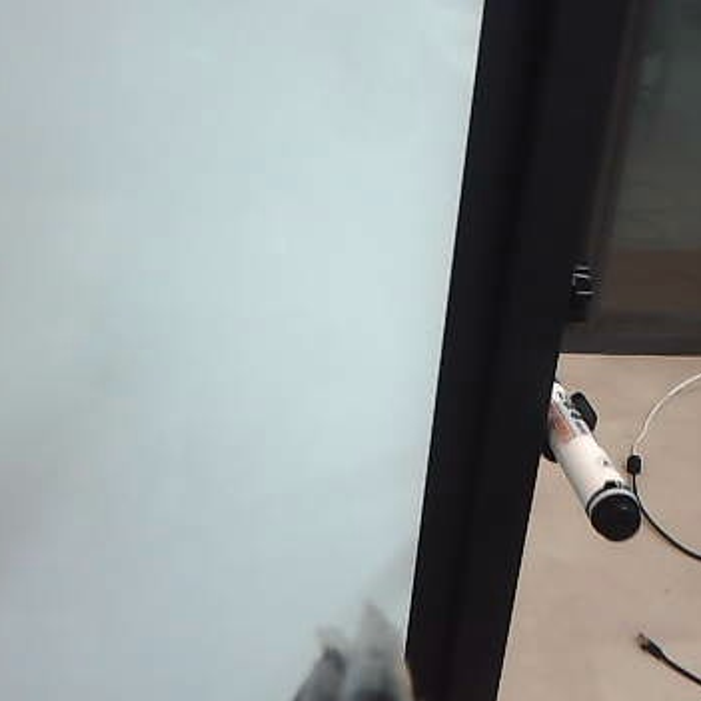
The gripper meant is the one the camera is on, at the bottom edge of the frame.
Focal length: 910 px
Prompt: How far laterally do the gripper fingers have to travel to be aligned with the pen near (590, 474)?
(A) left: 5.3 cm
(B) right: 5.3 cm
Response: B

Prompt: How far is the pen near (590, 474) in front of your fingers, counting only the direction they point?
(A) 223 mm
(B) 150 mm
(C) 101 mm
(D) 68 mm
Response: B

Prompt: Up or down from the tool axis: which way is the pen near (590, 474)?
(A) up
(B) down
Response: B

